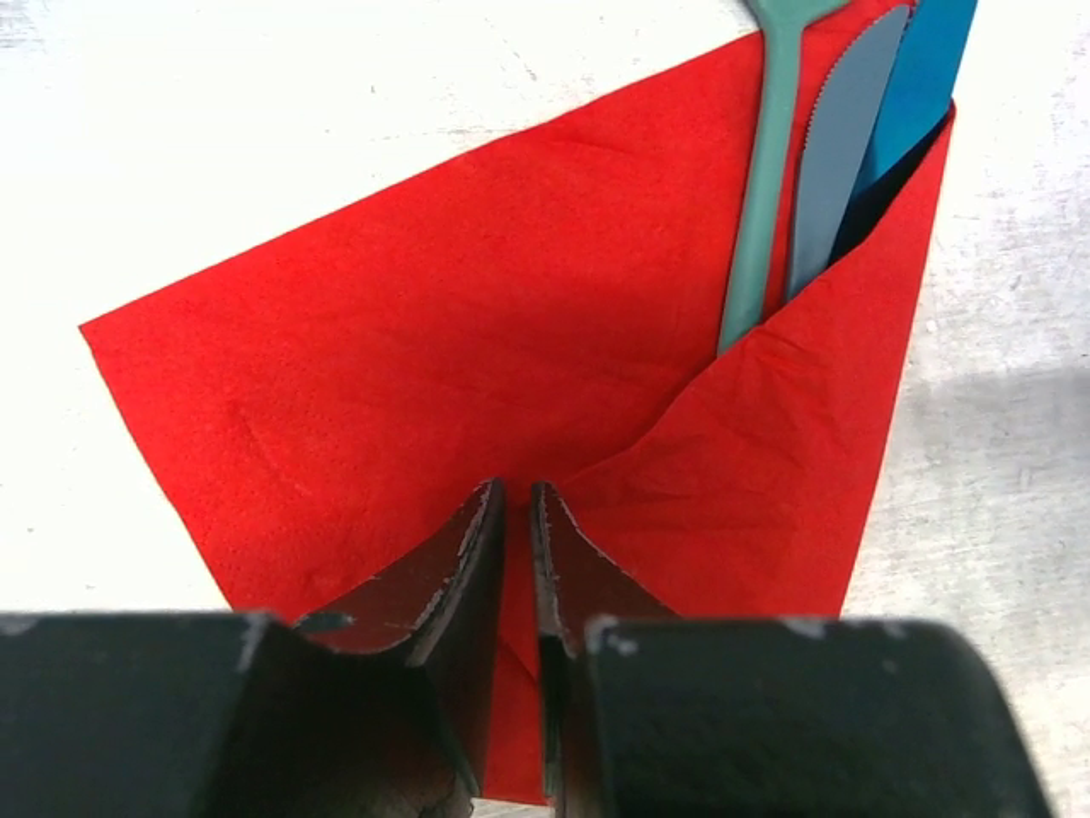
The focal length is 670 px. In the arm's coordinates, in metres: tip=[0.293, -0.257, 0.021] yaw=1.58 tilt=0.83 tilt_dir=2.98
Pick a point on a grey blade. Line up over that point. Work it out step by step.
Grey blade: pixel (845, 111)
Where the gripper would land: (516, 490)
Error right in the image ~ 0.074 m
Error up in the image ~ 0.086 m
Image right, in the arm's axes = (cos(yaw), sin(yaw)) = (cos(1.58), sin(1.58)) = (-0.009, 1.000)
Image up, in the arm's axes = (-sin(yaw), cos(yaw)) = (-1.000, -0.009)
Move = error right * image right + error up * image up = 0.074 * (-0.009, 1.000) + 0.086 * (-1.000, -0.009) = (-0.087, 0.073) m
Target = tip + move = (0.293, -0.257) + (-0.087, 0.073) = (0.206, -0.184) m
Length of the move = sqrt((-0.087)**2 + 0.073**2) = 0.114 m
Already lined up (within 0.02 m)? 0.114 >= 0.02, so no
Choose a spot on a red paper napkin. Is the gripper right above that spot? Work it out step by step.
Red paper napkin: pixel (504, 316)
Where the gripper would land: (516, 490)
Error right in the image ~ -0.003 m
Error up in the image ~ 0.039 m
Image right, in the arm's axes = (cos(yaw), sin(yaw)) = (cos(1.58), sin(1.58)) = (-0.009, 1.000)
Image up, in the arm's axes = (-sin(yaw), cos(yaw)) = (-1.000, -0.009)
Move = error right * image right + error up * image up = -0.003 * (-0.009, 1.000) + 0.039 * (-1.000, -0.009) = (-0.039, -0.003) m
Target = tip + move = (0.293, -0.257) + (-0.039, -0.003) = (0.254, -0.260) m
Length of the move = sqrt((-0.039)**2 + (-0.003)**2) = 0.039 m
Lined up (within 0.02 m)? 0.039 >= 0.02, so no
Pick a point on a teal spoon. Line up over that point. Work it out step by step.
Teal spoon: pixel (785, 41)
Where the gripper would land: (516, 490)
Error right in the image ~ 0.058 m
Error up in the image ~ 0.100 m
Image right, in the arm's axes = (cos(yaw), sin(yaw)) = (cos(1.58), sin(1.58)) = (-0.009, 1.000)
Image up, in the arm's axes = (-sin(yaw), cos(yaw)) = (-1.000, -0.009)
Move = error right * image right + error up * image up = 0.058 * (-0.009, 1.000) + 0.100 * (-1.000, -0.009) = (-0.101, 0.057) m
Target = tip + move = (0.293, -0.257) + (-0.101, 0.057) = (0.192, -0.200) m
Length of the move = sqrt((-0.101)**2 + 0.057**2) = 0.116 m
Already lined up (within 0.02 m)? 0.116 >= 0.02, so no
